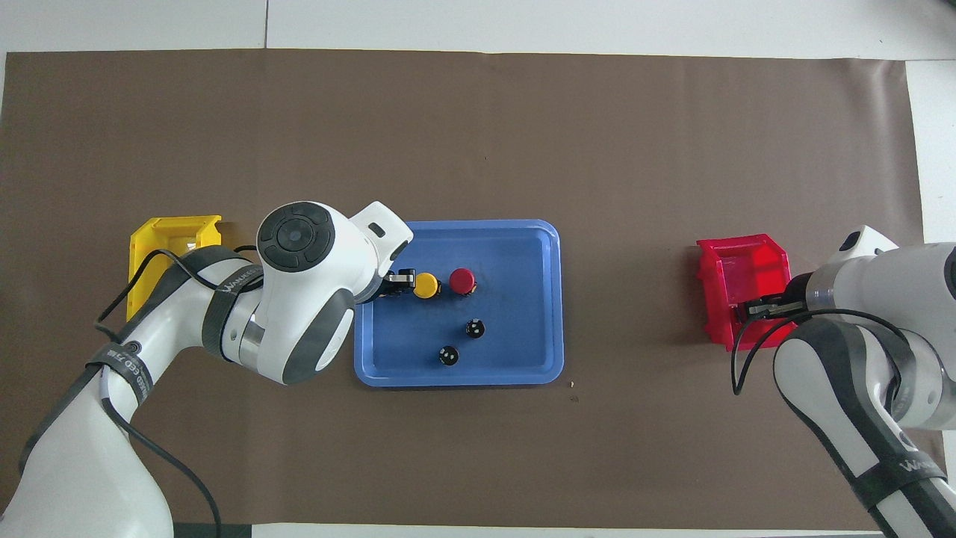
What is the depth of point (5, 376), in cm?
84.3
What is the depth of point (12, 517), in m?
0.329
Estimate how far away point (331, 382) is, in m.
0.839
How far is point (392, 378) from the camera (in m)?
0.812
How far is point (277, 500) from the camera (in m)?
0.814
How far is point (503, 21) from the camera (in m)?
0.911
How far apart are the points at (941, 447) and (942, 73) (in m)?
0.633
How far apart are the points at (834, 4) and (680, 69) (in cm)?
31.3
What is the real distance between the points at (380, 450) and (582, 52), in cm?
75.5
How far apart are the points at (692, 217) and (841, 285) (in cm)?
33.7
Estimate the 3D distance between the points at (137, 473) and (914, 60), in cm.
125.0
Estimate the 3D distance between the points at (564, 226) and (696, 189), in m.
0.236
